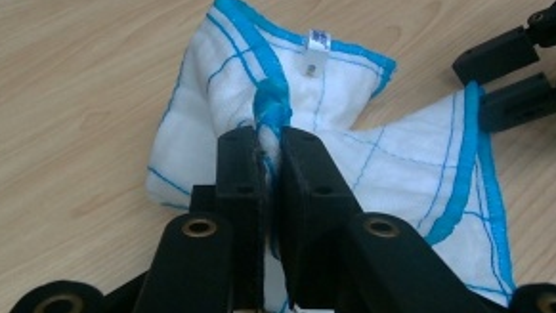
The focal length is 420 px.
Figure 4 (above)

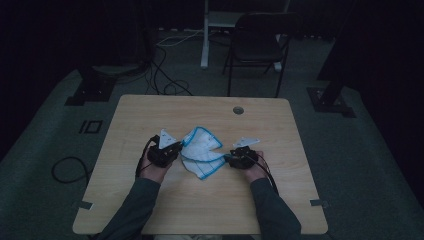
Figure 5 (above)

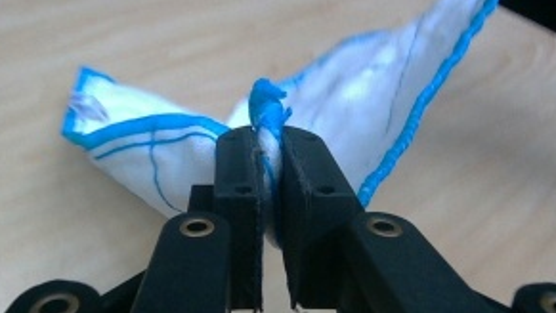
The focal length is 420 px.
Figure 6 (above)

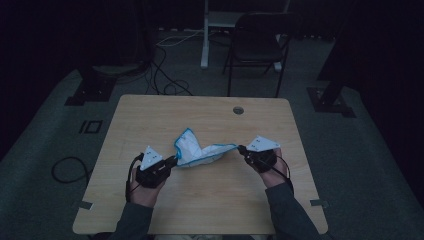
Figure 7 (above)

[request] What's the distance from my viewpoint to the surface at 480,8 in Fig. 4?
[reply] Maybe 33.3cm.
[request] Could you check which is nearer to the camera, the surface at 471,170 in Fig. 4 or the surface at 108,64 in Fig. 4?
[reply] Closer: the surface at 471,170 in Fig. 4
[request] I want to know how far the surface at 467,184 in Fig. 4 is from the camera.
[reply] 22.6cm.
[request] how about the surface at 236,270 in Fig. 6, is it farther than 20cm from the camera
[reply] no
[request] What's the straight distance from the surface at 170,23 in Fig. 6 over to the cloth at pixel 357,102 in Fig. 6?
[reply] It comes to 30.9cm.
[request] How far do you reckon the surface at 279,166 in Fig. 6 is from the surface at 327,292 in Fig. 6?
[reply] I'd say 3.1cm.
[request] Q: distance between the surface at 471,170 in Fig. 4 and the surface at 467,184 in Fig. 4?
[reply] Just about 0.9cm.
